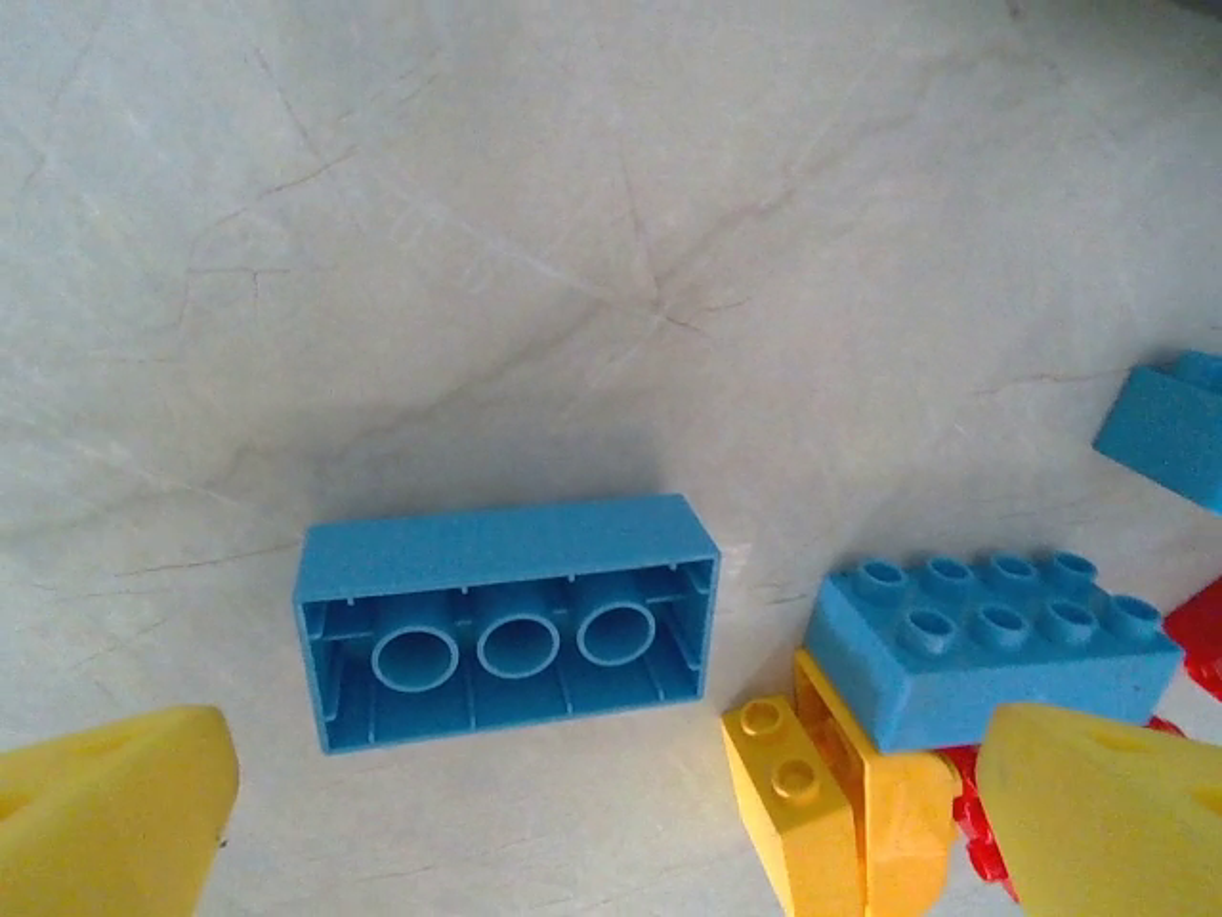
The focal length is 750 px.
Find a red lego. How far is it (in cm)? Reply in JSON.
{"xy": [1194, 625], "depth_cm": 18.5}
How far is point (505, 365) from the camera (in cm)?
12.1
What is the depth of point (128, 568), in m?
0.12
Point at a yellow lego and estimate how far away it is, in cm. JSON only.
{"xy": [795, 810], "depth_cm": 14.5}
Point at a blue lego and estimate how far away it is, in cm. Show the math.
Pixel: (489, 619)
Opposite edges: (303, 641), (714, 590)
Size in the image = sqrt((714 - 303)**2 + (641 - 590)**2) = 414 px
Physical size ~ 6.2 cm
Distance from the camera = focal length * physical size / size in the image = 750 * 6.2 / 414 = 11.2 cm
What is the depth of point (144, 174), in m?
0.10
